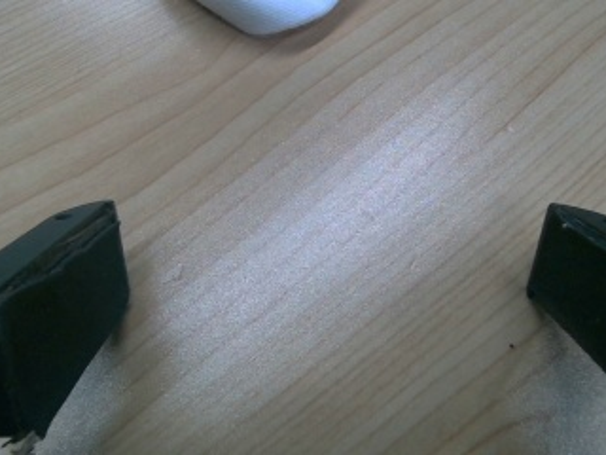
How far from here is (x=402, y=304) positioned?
9.7cm

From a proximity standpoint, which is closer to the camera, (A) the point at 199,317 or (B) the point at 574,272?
(B) the point at 574,272

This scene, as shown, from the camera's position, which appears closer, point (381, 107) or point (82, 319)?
point (82, 319)

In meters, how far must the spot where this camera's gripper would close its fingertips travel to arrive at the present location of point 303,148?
0.02

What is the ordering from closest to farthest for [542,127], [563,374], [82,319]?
[82,319] < [563,374] < [542,127]

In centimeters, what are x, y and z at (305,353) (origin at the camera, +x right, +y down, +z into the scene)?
(0.1, 2.8, 9.3)

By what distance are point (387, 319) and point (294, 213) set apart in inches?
1.36

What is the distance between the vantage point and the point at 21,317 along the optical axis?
5.7 centimetres

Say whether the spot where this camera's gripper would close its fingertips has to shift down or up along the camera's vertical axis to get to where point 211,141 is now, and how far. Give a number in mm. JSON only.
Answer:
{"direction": "up", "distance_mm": 19}

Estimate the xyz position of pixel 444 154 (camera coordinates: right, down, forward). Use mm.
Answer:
(39, -20, 113)

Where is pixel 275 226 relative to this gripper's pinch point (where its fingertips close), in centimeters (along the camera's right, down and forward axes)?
(-1.1, 0.4, -0.4)

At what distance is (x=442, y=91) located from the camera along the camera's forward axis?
12.1 cm

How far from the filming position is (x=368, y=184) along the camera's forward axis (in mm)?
109

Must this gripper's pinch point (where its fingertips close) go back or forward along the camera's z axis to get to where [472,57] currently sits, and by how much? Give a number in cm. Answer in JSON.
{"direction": "forward", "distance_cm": 1.8}

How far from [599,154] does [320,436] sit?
10.6 cm

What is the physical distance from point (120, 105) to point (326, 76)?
0.197 ft

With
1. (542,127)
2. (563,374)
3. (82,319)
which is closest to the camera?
(82,319)

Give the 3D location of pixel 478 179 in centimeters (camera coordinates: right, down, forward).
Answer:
(4.7, -1.3, 11.0)

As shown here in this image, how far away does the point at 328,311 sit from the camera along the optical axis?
0.10m

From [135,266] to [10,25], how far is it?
93mm

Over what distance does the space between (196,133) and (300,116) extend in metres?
0.03

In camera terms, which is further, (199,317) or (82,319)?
(199,317)

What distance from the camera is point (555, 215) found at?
0.08m

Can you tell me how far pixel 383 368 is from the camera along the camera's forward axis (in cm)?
9.2

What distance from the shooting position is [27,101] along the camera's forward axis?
0.381 ft

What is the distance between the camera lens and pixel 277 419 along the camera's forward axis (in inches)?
3.44

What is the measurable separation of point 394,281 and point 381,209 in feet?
0.06
